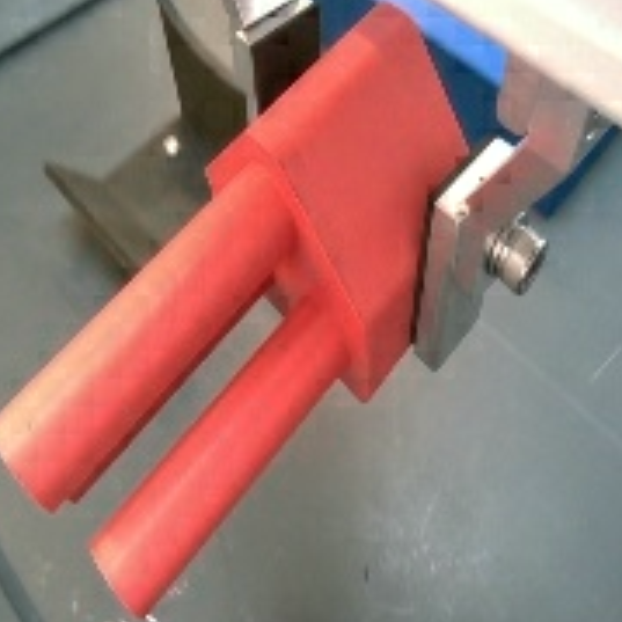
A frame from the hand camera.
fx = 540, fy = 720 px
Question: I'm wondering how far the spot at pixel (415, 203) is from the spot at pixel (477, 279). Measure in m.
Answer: approx. 0.018m

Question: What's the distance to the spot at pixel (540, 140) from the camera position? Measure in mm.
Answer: approx. 98mm

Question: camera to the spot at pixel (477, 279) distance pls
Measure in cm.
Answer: approx. 11.6cm

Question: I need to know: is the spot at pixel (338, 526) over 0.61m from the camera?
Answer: no

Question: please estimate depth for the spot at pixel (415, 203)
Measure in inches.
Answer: approx. 4.6in

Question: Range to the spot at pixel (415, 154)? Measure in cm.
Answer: approx. 11.7cm

